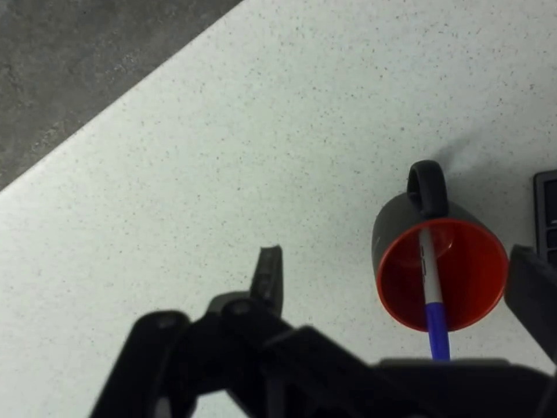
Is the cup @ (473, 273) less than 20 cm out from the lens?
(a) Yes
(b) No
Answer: b
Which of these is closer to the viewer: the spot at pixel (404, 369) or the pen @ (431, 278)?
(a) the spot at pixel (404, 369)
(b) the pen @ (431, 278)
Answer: a
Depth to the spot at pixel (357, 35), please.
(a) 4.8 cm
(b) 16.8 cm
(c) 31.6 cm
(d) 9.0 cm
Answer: c
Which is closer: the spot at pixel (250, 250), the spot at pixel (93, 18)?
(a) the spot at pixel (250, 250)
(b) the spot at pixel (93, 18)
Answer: a
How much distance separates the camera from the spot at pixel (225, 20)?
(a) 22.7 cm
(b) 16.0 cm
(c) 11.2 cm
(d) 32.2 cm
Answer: d
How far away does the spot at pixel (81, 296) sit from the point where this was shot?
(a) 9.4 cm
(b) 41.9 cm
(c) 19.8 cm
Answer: b
